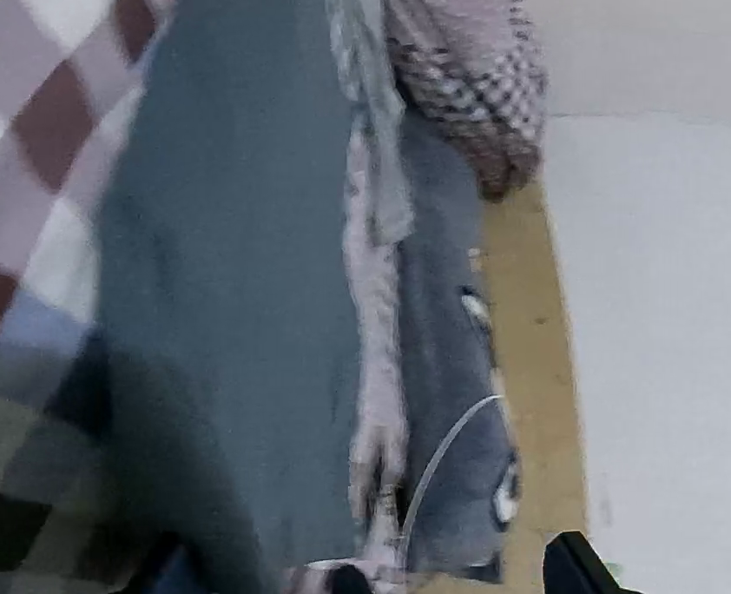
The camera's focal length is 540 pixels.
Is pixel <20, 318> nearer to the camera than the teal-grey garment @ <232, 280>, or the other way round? pixel <20, 318>
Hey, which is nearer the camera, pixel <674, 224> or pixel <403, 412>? pixel <403, 412>
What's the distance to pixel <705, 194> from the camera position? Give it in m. 1.465
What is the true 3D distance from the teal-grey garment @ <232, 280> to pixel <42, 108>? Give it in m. 0.099
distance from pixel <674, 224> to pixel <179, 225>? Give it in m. 1.616
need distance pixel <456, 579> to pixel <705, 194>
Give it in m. 1.398
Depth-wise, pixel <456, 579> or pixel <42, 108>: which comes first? pixel <42, 108>
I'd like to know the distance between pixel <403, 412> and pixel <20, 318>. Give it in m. 0.739
